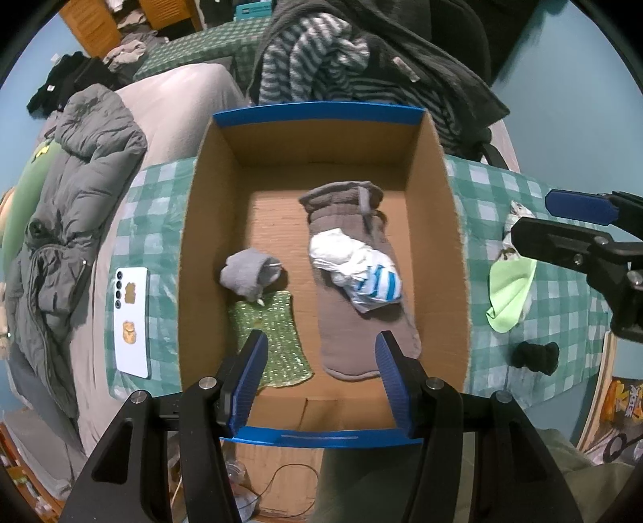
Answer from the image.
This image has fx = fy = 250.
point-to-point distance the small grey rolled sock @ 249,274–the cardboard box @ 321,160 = 177 millimeters.
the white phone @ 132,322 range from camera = 275 millimeters.
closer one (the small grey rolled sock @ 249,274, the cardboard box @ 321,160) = The small grey rolled sock.
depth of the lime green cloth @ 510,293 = 263 millimeters.
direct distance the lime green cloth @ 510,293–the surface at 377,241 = 212 millimeters.
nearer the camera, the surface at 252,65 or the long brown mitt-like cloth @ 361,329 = The long brown mitt-like cloth @ 361,329.
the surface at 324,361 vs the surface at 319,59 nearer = The surface at 324,361.
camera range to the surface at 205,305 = 217 millimeters.
